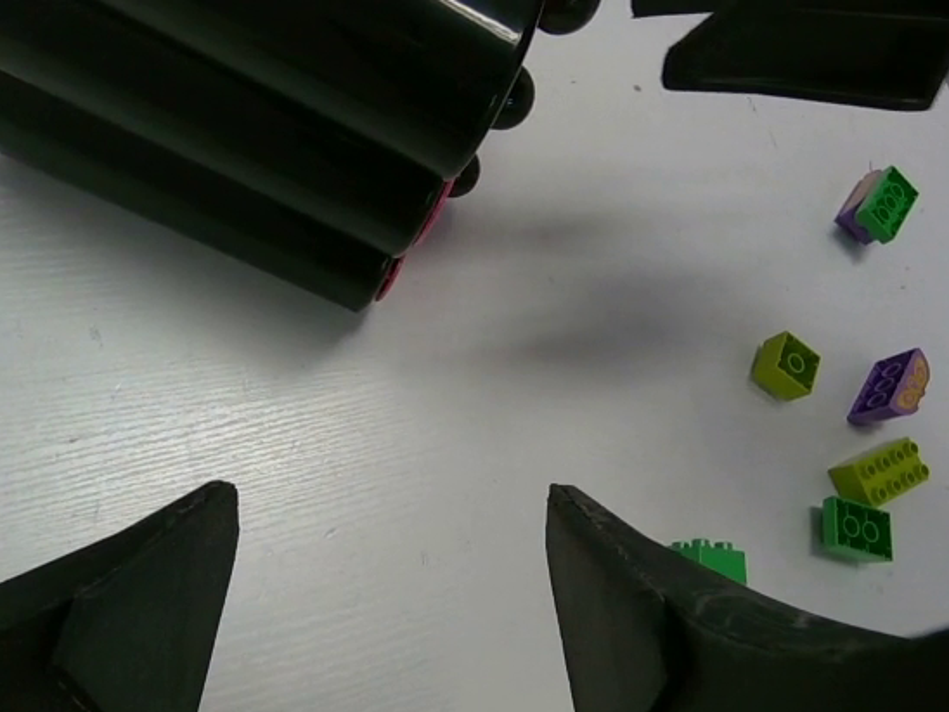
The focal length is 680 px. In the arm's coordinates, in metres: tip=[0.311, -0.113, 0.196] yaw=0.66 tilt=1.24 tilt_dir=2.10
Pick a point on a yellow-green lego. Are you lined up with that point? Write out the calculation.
Yellow-green lego: at (882, 475)
Spot straight below the gripper: (260, 581)
Gap right in the picture ≈ 0.393 m
Gap up in the picture ≈ 0.080 m
Picture right, in the arm's axes = (cos(yaw), sin(yaw)) = (cos(0.66), sin(0.66)) = (0.790, 0.613)
Picture up, in the arm's axes = (-sin(yaw), cos(yaw)) = (-0.613, 0.790)
Move = gap right · picture right + gap up · picture up = 0.393 · (0.790, 0.613) + 0.080 · (-0.613, 0.790) = (0.261, 0.304) m
New position = tip + move = (0.311, -0.113) + (0.261, 0.304) = (0.572, 0.191) m
Length of the move = √(0.261² + 0.304²) = 0.401 m
Lined up (within 0.02 m)? 0.401 ≥ 0.02, so no
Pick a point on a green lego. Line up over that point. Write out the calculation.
Green lego: at (785, 364)
Spot straight below the gripper: (260, 581)
Gap right in the picture ≈ 0.321 m
Gap up in the picture ≈ 0.147 m
Picture right, in the arm's axes = (cos(yaw), sin(yaw)) = (cos(0.66), sin(0.66)) = (0.790, 0.613)
Picture up, in the arm's axes = (-sin(yaw), cos(yaw)) = (-0.613, 0.790)
Move = gap right · picture right + gap up · picture up = 0.321 · (0.790, 0.613) + 0.147 · (-0.613, 0.790) = (0.163, 0.313) m
New position = tip + move = (0.311, -0.113) + (0.163, 0.313) = (0.474, 0.200) m
Length of the move = √(0.163² + 0.313²) = 0.353 m
Lined up already (within 0.02 m)? 0.353 ≥ 0.02, so no
